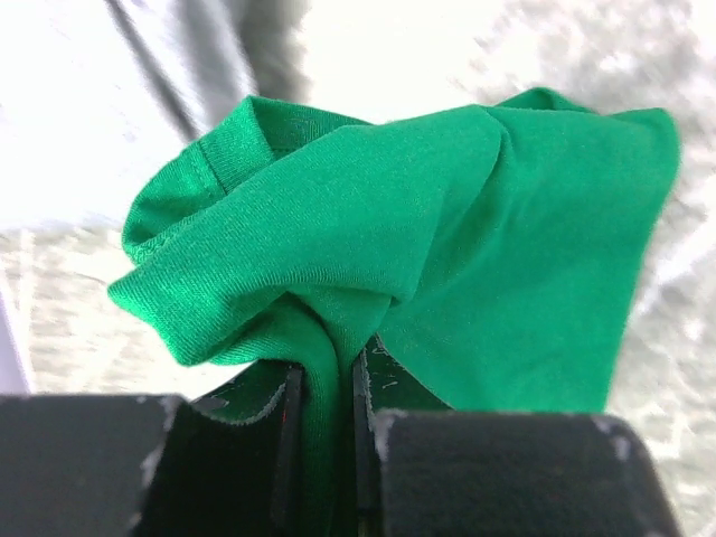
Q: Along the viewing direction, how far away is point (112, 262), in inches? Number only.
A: 12.1
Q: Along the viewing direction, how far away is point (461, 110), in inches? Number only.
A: 5.7
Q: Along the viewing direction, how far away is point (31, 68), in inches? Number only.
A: 7.7
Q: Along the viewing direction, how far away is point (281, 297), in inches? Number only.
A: 4.2
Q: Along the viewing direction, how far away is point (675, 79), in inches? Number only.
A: 7.6
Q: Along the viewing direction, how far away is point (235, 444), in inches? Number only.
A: 1.6
